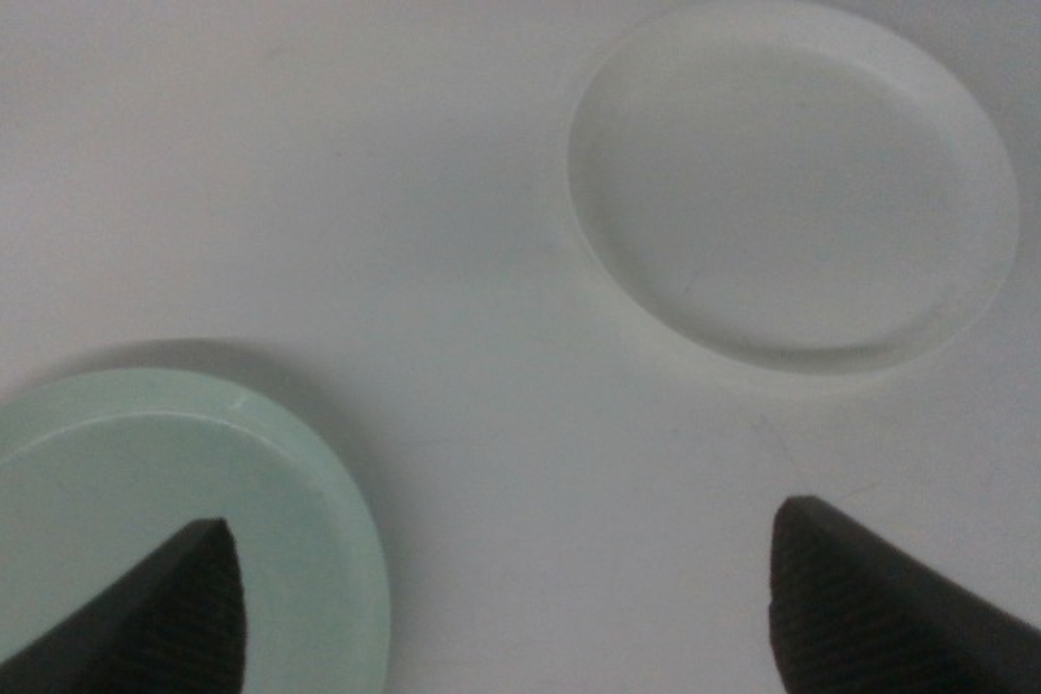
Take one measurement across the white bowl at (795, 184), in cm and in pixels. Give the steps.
Actual span ≈ 19.0 cm
Edges: (569, 186), (1014, 186)
Span in the image = 1014 − 569 = 445 px
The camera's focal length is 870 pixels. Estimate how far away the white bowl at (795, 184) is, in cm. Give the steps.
Distance = focal length × actual span ÷ span in the image = 870 × 19.0 ÷ 445 = 37.1 cm
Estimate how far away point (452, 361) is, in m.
0.347
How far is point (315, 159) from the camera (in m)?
0.387
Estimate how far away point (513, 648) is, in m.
0.304
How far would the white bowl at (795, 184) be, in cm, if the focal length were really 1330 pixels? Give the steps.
Distance = focal length × actual span ÷ span in the image = 1330 × 19.0 ÷ 445 = 56.8 cm
